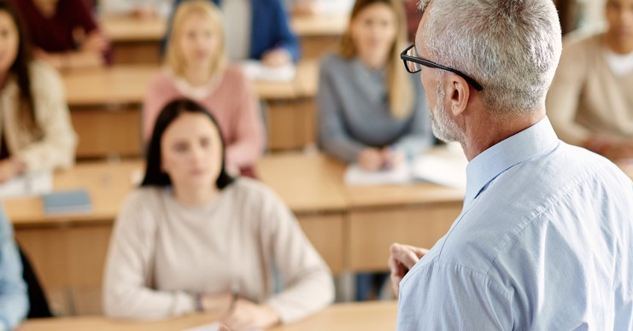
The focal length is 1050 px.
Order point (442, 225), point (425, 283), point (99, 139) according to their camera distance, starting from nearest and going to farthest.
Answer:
point (425, 283)
point (442, 225)
point (99, 139)

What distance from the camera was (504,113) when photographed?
143 centimetres

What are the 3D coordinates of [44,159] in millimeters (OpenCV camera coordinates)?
(-1029, -24, 4001)

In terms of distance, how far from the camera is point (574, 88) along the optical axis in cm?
431

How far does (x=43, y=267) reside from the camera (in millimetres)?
3670

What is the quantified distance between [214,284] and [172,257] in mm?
146

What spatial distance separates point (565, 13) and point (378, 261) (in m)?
2.40

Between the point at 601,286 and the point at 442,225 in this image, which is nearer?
the point at 601,286

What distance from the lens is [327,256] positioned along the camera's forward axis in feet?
12.3

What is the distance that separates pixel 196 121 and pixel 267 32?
284 centimetres

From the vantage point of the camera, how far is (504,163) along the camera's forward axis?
4.73 ft

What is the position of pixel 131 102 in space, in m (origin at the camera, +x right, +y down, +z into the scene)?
(-0.88, -0.30, 4.98)

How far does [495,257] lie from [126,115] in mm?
3883

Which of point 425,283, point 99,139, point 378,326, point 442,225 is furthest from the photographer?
point 99,139

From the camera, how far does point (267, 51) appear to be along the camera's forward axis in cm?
575

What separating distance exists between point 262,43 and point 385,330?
3.31 metres

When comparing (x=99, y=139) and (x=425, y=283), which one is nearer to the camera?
(x=425, y=283)

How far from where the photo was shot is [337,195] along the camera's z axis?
3738 mm

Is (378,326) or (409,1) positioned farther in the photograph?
(409,1)

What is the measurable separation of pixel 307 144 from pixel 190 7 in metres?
1.31

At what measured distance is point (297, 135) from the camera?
526cm

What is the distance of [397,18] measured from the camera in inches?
168

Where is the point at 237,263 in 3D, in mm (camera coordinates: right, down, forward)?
(-227, 279, 3009)
